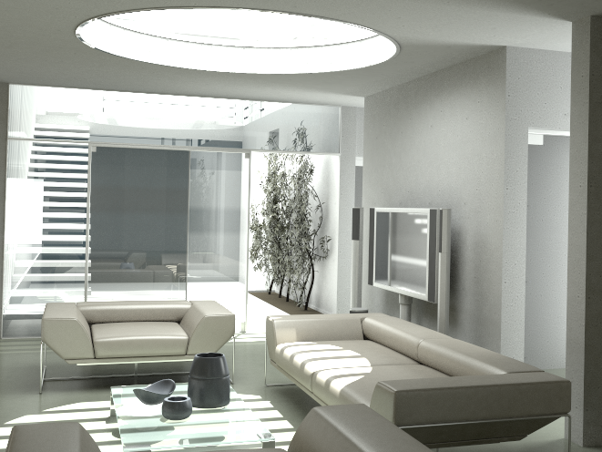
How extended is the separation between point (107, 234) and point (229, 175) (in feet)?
4.91

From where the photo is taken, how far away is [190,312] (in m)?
7.14

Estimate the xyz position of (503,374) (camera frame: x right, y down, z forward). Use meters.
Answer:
(1.09, 0.80, 4.33)

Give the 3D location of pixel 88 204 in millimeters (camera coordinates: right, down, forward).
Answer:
(-2293, -237, 8958)

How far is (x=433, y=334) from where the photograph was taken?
562cm

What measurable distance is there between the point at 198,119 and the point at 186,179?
2.31 ft

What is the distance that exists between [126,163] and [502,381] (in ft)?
19.5

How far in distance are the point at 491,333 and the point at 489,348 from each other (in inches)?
4.9

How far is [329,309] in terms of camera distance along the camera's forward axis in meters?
10.1

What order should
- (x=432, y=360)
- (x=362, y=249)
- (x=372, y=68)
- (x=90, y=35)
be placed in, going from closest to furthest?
1. (x=432, y=360)
2. (x=90, y=35)
3. (x=372, y=68)
4. (x=362, y=249)

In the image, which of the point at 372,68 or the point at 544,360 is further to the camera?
the point at 372,68

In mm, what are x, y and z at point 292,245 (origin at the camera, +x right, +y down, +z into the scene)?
(-100, 247, 10333)

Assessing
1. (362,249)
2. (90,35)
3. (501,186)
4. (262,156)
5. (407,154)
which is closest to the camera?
(501,186)

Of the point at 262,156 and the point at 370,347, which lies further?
the point at 262,156

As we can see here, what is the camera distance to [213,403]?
16.6ft

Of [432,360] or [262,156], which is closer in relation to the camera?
[432,360]

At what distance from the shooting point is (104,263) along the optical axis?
29.7 ft

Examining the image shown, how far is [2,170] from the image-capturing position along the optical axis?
8.79 meters

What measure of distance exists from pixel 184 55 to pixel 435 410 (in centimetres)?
451

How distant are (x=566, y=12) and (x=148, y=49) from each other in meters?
3.74

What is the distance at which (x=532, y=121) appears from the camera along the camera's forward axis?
5.99 metres

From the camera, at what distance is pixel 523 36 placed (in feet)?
18.4

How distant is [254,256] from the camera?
38.2 ft
